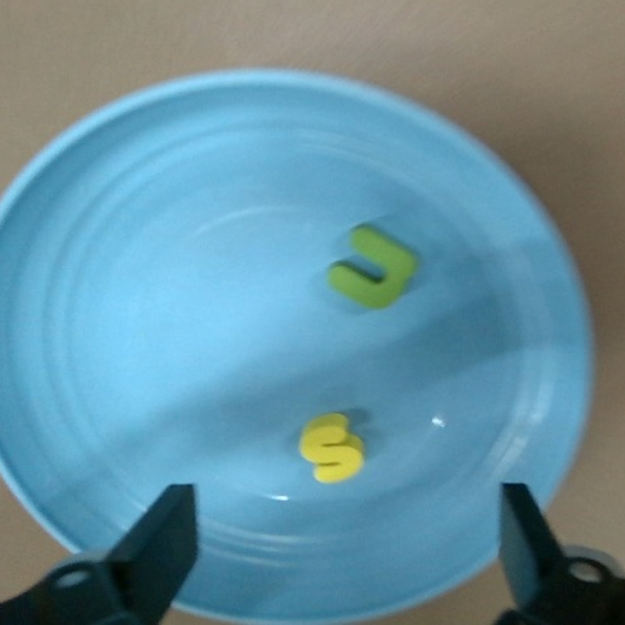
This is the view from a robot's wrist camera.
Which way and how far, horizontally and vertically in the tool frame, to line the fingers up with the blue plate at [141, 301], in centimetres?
It's 7 centimetres left and 6 centimetres up in the gripper's frame.
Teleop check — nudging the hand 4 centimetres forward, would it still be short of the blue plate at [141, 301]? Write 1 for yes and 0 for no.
0
